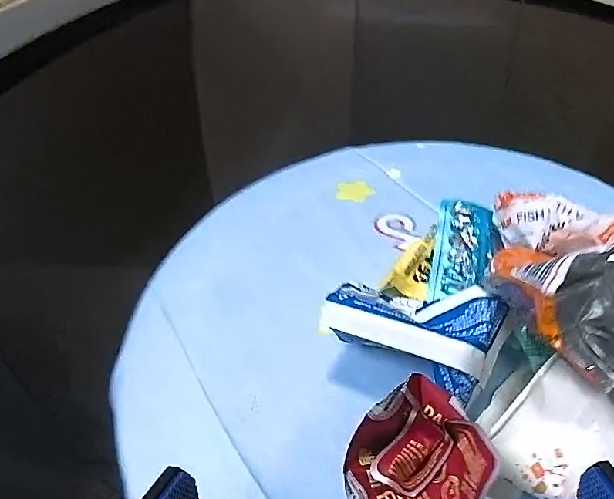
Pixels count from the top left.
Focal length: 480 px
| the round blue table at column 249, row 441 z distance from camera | 256 mm |
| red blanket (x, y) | No red blanket in this image |
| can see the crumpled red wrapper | Yes |
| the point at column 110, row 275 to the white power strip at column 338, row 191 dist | No white power strip visible |
